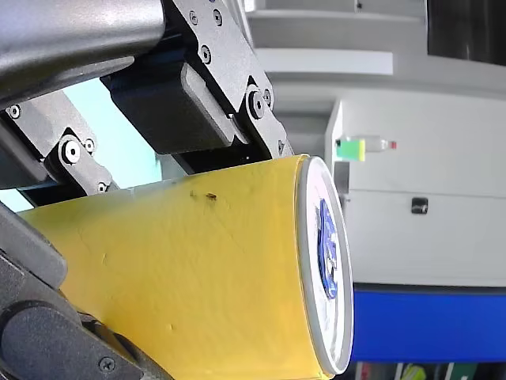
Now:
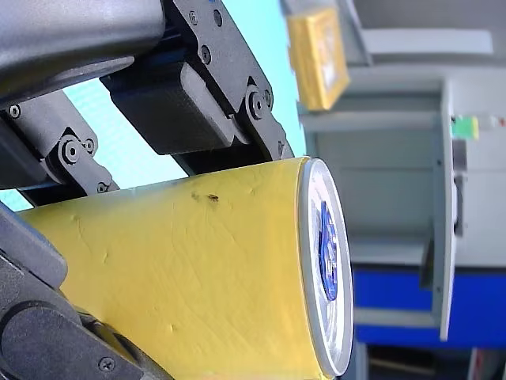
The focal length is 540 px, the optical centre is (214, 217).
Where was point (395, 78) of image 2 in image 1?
[284, 97]
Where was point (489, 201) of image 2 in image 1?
[375, 222]
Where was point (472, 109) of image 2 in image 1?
[361, 131]
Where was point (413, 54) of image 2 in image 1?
[305, 72]
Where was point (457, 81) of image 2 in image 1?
[349, 102]
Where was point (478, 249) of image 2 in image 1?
[362, 269]
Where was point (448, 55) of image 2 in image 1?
[343, 75]
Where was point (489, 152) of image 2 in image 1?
[377, 173]
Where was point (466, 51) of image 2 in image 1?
[363, 72]
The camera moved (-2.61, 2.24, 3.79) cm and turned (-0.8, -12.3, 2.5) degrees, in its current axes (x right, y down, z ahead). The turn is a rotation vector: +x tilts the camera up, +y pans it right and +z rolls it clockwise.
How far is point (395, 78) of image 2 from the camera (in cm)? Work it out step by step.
Same point in image 1: (284, 97)
Lens distortion: too large to triangulate
Estimated depth ~ 225.1 cm
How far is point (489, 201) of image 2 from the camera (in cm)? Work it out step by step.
Same point in image 1: (375, 222)
Lens distortion: too large to triangulate
Estimated depth ~ 227.6 cm
